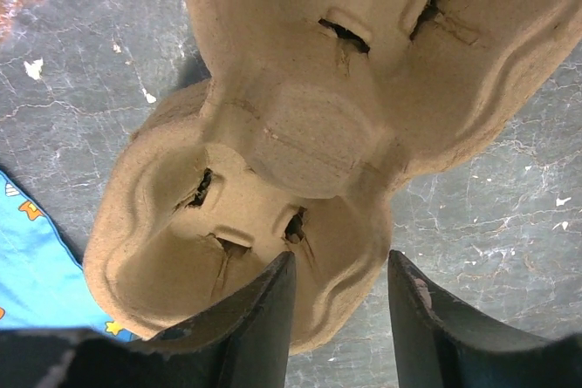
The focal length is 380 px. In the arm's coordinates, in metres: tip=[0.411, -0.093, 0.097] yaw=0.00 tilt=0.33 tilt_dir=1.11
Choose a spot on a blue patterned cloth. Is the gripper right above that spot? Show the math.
Blue patterned cloth: pixel (30, 294)
Spot straight below the gripper: (336, 241)
Offset right in the image ≈ -0.186 m
Offset up in the image ≈ -0.074 m
Image right, in the arm's axes = (cos(yaw), sin(yaw)) = (cos(0.00), sin(0.00)) = (1.000, 0.000)
Image up, in the arm's axes = (-sin(yaw), cos(yaw)) = (0.000, 1.000)
Move = offset right × image right + offset up × image up = -0.186 × (1.000, 0.000) + (-0.074) × (0.000, 1.000) = (-0.186, -0.074) m
New position = tip + move = (0.411, -0.093) + (-0.186, -0.074) = (0.225, -0.167) m
Length of the move = √((-0.186)² + (-0.074)²) = 0.200 m
Lined up (within 0.02 m)? 0.200 ≥ 0.02, so no
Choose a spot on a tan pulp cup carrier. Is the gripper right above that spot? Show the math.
Tan pulp cup carrier: pixel (361, 91)
Spot straight below the gripper: (336, 241)
Offset right in the image ≈ 0.009 m
Offset up in the image ≈ 0.061 m
Image right, in the arm's axes = (cos(yaw), sin(yaw)) = (cos(0.00), sin(0.00)) = (1.000, 0.000)
Image up, in the arm's axes = (-sin(yaw), cos(yaw)) = (0.000, 1.000)
Move = offset right × image right + offset up × image up = 0.009 × (1.000, 0.000) + 0.061 × (0.000, 1.000) = (0.009, 0.061) m
New position = tip + move = (0.411, -0.093) + (0.009, 0.061) = (0.420, -0.032) m
Length of the move = √(0.009² + 0.061²) = 0.062 m
Lined up (within 0.02 m)? 0.062 ≥ 0.02, so no
